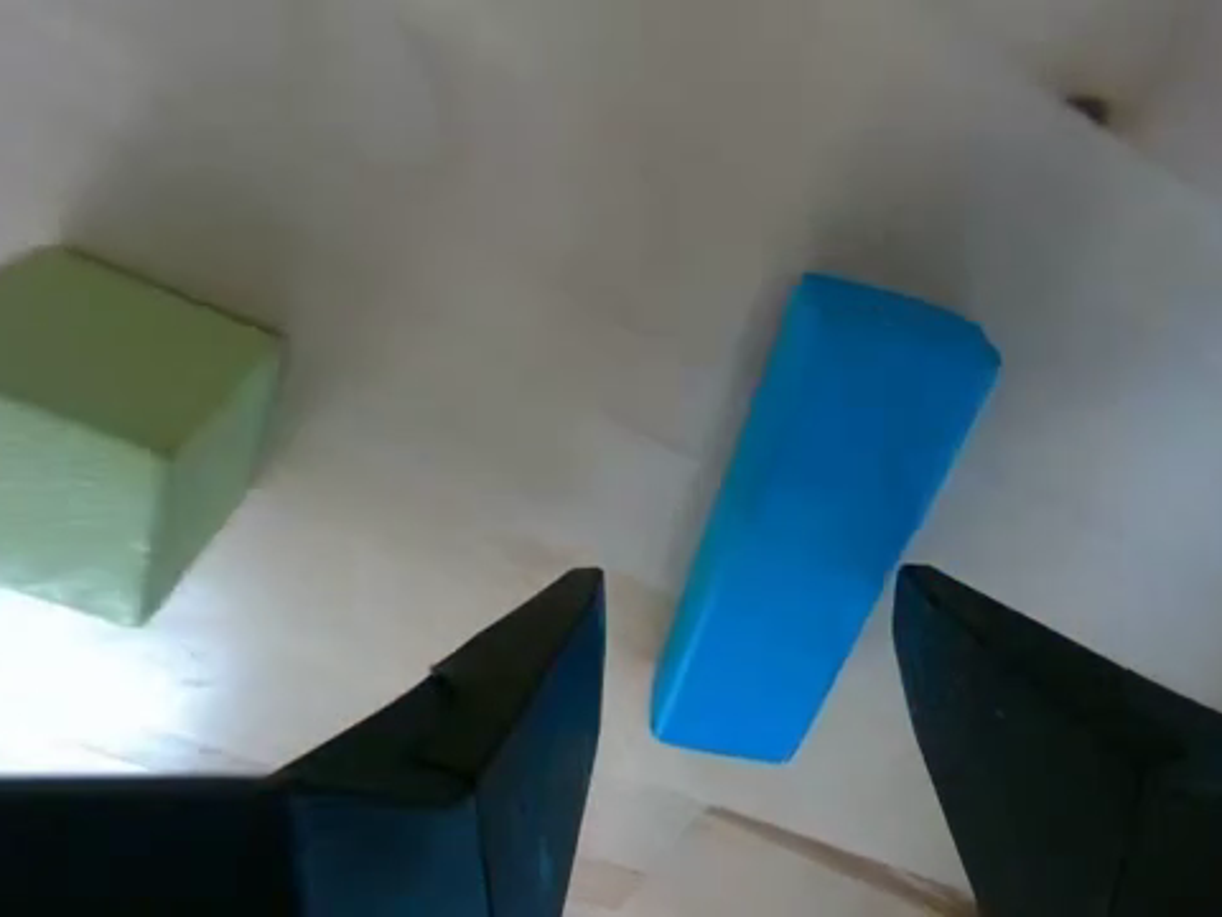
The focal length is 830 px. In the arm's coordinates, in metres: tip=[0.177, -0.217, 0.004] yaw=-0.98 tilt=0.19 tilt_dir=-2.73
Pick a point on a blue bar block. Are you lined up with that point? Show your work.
Blue bar block: pixel (821, 551)
Spot straight below the gripper: (759, 579)
Error right in the picture ≈ 0.008 m
Error up in the picture ≈ 0.005 m
Picture right, in the arm's axes = (cos(yaw), sin(yaw)) = (cos(-0.98), sin(-0.98)) = (0.557, -0.830)
Picture up, in the arm's axes = (-sin(yaw), cos(yaw)) = (0.830, 0.557)
Move = error right × picture right + error up × picture up = 0.008 × (0.557, -0.830) + 0.005 × (0.830, 0.557) = (0.009, -0.004) m
New position = tip + move = (0.177, -0.217) + (0.009, -0.004) = (0.186, -0.221) m
Length of the move = √(0.009² + (-0.004)²) = 0.010 m
Lined up (within 0.02 m)? 0.010 < 0.02, so yes
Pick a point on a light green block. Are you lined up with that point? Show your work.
Light green block: pixel (72, 436)
Spot straight below the gripper: (759, 579)
Error right in the picture ≈ -0.073 m
Error up in the picture ≈ 0.032 m
Picture right, in the arm's axes = (cos(yaw), sin(yaw)) = (cos(-0.98), sin(-0.98)) = (0.557, -0.830)
Picture up, in the arm's axes = (-sin(yaw), cos(yaw)) = (0.830, 0.557)
Move = error right × picture right + error up × picture up = -0.073 × (0.557, -0.830) + 0.032 × (0.830, 0.557) = (-0.014, 0.078) m
New position = tip + move = (0.177, -0.217) + (-0.014, 0.078) = (0.163, -0.139) m
Length of the move = √((-0.014)² + 0.078²) = 0.079 m
Lined up (within 0.02 m)? 0.079 ≥ 0.02, so no
